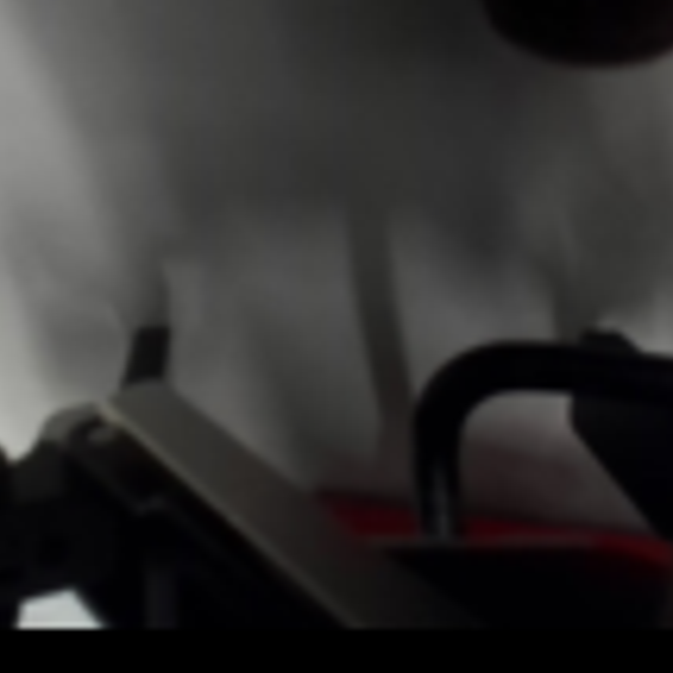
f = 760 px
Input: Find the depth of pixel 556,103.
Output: about 14.5 centimetres
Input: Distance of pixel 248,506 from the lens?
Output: about 8.8 centimetres
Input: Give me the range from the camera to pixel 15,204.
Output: about 14.4 centimetres
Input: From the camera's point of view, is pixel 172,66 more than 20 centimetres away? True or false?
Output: false
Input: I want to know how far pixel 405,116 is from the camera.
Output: about 14.3 centimetres
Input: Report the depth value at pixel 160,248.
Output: about 15.3 centimetres
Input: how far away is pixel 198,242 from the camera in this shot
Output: about 15.3 centimetres
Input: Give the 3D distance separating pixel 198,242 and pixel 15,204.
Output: about 3.8 centimetres
